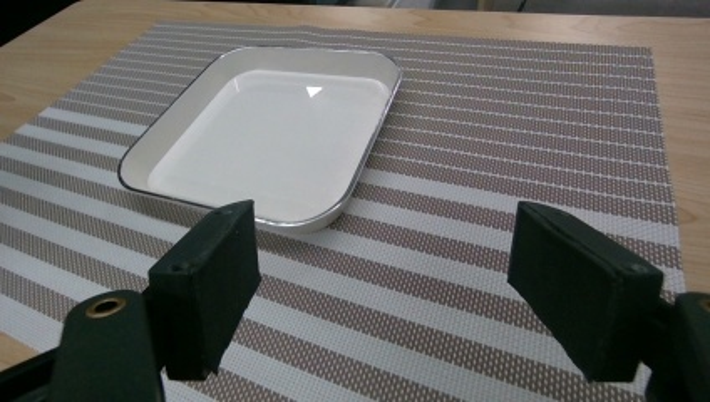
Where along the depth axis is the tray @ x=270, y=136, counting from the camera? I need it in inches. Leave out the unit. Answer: 9.7
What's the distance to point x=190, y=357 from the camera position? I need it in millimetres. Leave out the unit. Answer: 68
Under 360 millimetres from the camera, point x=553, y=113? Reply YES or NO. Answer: YES
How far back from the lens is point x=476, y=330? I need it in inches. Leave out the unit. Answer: 5.9
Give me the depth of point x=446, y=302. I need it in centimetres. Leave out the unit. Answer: 16.0
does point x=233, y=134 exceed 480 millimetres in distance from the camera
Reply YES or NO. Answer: NO
